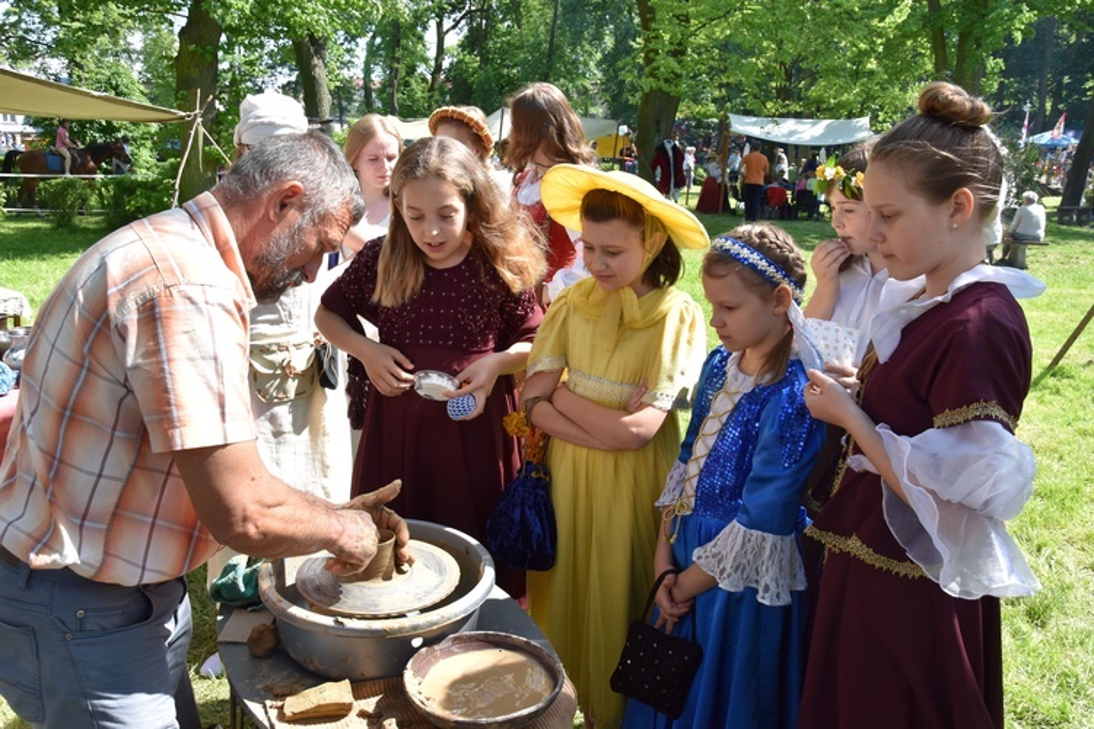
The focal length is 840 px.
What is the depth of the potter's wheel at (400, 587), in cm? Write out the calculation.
Edges: (300, 595), (460, 568)
Actual size ≈ 37.3 cm
Size in the image = √((460 - 300)² + (595 - 568)²) = 162 px
Distance = focal length · actual size / size in the image = 840 · 37.3 / 162 = 193.4 cm
